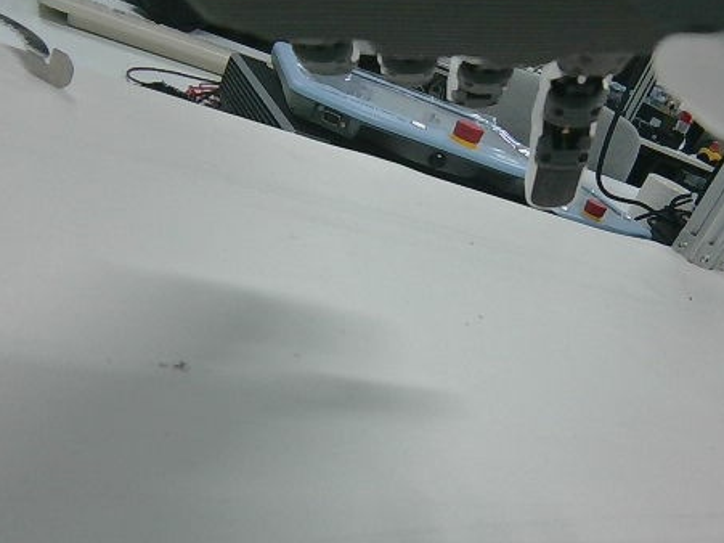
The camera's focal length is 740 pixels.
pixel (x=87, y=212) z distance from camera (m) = 0.317
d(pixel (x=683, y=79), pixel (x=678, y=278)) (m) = 0.589
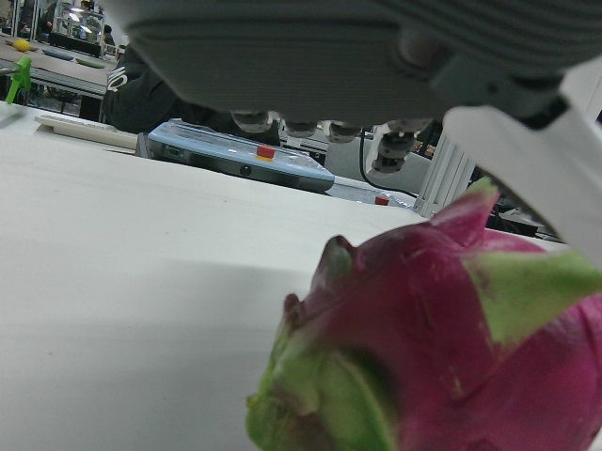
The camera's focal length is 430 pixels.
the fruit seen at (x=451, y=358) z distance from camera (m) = 0.106
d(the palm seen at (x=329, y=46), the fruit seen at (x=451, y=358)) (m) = 0.077
